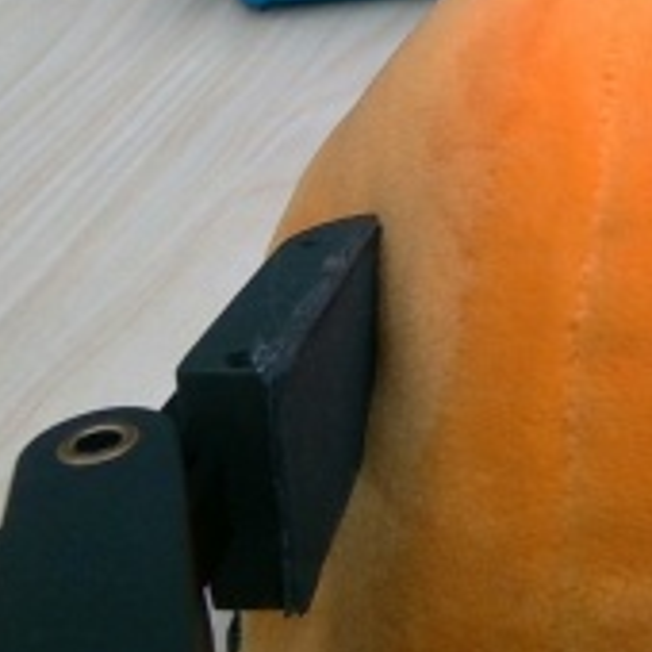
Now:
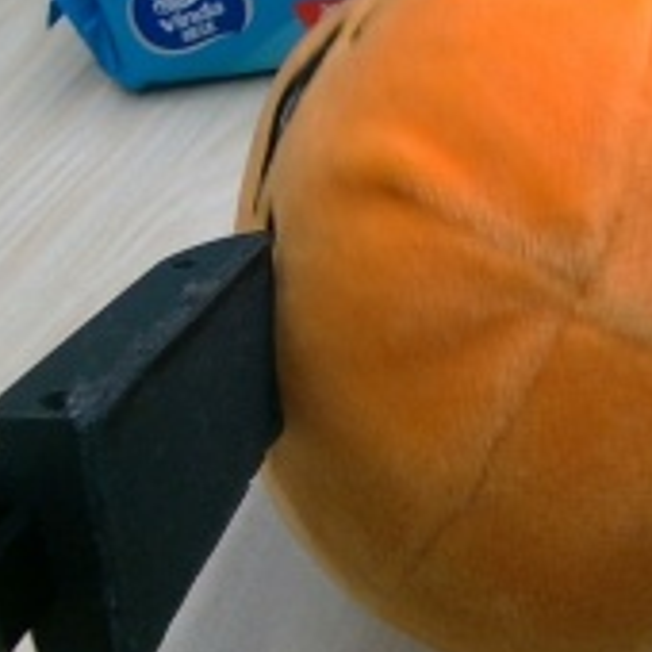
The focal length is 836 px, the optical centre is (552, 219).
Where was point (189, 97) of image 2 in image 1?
[307, 16]
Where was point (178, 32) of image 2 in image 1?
out of view
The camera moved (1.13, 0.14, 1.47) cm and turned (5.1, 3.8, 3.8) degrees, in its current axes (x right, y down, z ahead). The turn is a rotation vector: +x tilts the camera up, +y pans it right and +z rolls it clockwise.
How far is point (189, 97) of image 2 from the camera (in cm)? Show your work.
Same point in image 1: (307, 16)
Lens distortion: small
Without the rotation = (307, 16) rotated by (-5.1, -3.8, -3.8) degrees = (240, 108)
Disparity in x = 240 - 189 = 51 px
Pixels from centre = 240 - 552 = -312 px
Depth = (focal length × move right - pixels from centre × move ahead) / disparity = (836 × 1.13 - (-312) × 1.47) / 51 = (944.68 - (-458.64)) / 51 = 1403.32 / 51 = 27.5 cm
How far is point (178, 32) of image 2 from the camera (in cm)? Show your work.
Same point in image 1: out of view, so can't triangulate
Estimated depth ≈ 25.7 cm
